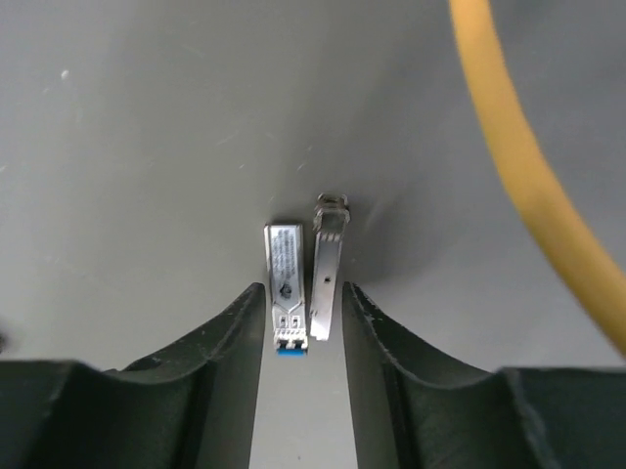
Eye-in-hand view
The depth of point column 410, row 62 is 0.11 m.
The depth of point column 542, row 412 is 0.03 m.
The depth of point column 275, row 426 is 0.20 m.
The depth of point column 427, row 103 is 0.12 m.
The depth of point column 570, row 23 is 0.11 m.
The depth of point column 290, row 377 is 0.18 m.
